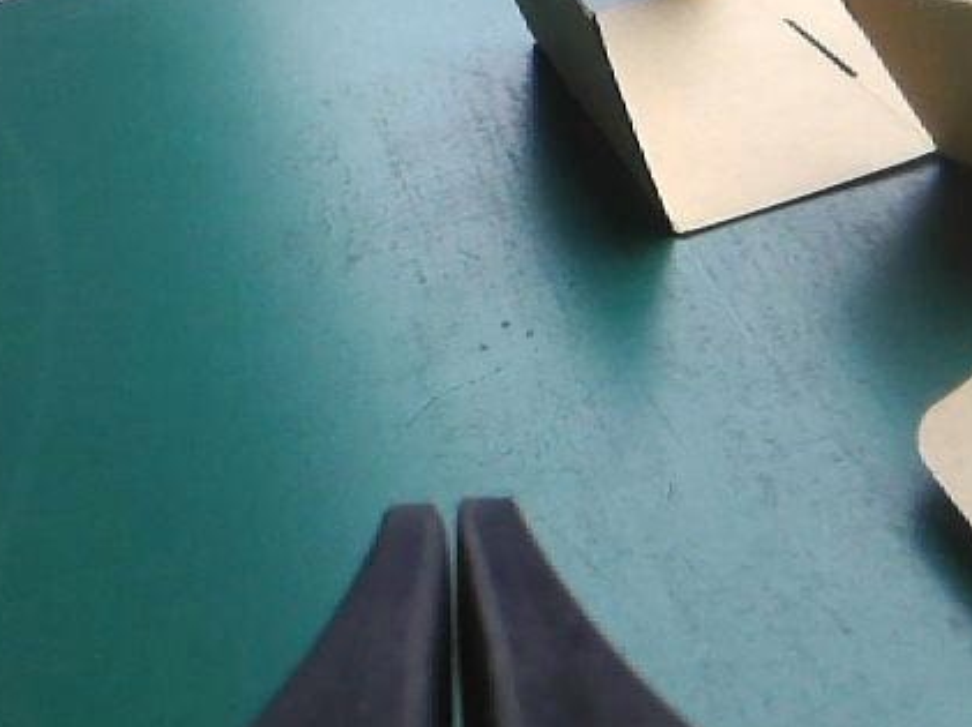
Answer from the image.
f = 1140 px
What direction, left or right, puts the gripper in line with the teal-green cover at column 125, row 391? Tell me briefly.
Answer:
Left, I think.
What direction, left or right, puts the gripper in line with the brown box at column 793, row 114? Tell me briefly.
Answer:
Right, I think.
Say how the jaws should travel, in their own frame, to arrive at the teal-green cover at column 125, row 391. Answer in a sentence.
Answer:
It's 11.2 cm left, 11.1 cm down and 27.6 cm forward.
